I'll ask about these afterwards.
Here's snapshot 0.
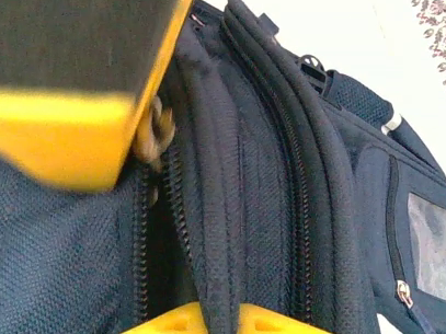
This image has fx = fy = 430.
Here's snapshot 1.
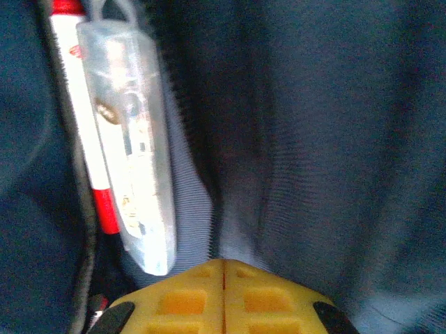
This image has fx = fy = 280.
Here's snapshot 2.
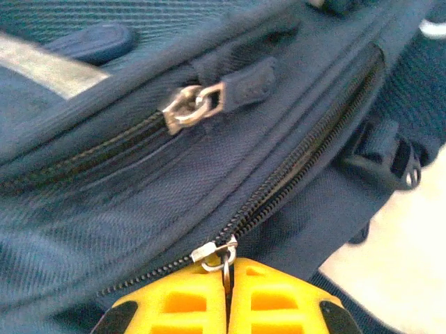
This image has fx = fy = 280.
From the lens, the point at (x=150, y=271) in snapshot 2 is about 89 mm away.
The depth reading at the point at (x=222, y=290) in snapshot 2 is 69 mm.
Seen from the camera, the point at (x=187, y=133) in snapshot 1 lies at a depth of 101 mm.
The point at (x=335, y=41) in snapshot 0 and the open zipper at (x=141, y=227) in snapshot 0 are 478 mm apart.
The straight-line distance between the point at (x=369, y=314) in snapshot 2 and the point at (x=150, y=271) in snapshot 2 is 135 mm.
